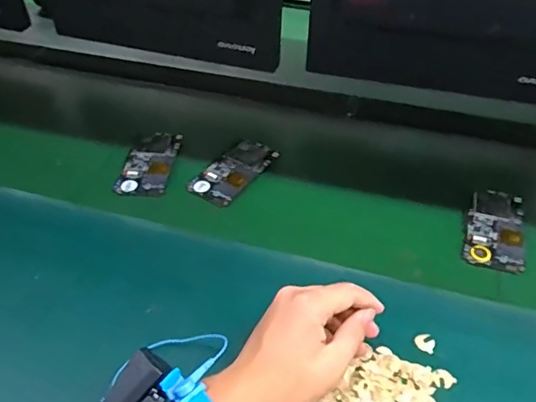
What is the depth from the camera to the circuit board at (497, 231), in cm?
59.8
